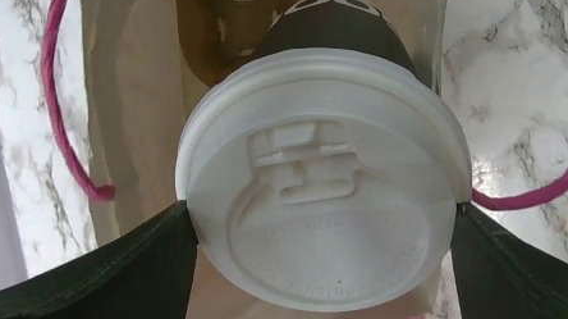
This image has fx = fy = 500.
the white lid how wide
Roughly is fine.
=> Approximately 82 mm.
